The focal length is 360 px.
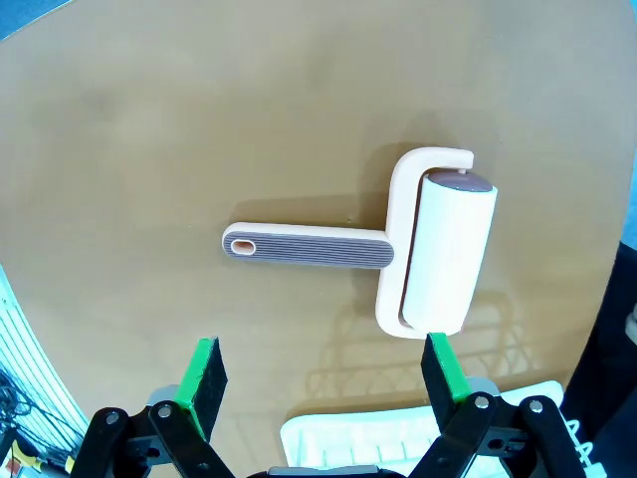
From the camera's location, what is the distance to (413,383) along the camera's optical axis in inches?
12.25

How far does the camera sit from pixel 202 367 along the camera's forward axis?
109mm

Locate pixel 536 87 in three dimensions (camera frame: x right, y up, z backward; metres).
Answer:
(0.148, 0.107, -0.197)

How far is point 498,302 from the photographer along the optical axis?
0.27 metres

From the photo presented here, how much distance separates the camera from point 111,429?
76 millimetres

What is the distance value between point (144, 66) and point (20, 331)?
443mm

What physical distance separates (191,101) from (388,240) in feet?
0.51

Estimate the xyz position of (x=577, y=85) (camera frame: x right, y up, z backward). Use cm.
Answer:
(18.7, 11.5, -19.3)

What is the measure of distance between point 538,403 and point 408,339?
8.15 inches

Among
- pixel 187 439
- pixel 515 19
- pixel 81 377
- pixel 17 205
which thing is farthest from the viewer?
pixel 81 377

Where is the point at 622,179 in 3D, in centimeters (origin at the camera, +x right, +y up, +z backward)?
(25.7, 5.5, -22.3)

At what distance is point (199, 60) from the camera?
0.19 metres

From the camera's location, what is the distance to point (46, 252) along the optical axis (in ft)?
0.82

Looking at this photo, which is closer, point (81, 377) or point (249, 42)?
point (249, 42)

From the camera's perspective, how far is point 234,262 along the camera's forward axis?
254 millimetres

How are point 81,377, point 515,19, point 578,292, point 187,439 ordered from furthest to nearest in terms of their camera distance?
point 81,377 > point 578,292 > point 515,19 > point 187,439

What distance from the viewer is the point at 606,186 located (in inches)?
8.91

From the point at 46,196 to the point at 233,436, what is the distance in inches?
11.88

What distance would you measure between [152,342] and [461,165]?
28.4 centimetres

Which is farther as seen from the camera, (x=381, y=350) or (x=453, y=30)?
(x=381, y=350)

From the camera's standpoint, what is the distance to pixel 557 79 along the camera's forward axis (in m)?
0.19

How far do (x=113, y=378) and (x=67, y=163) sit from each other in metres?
0.22
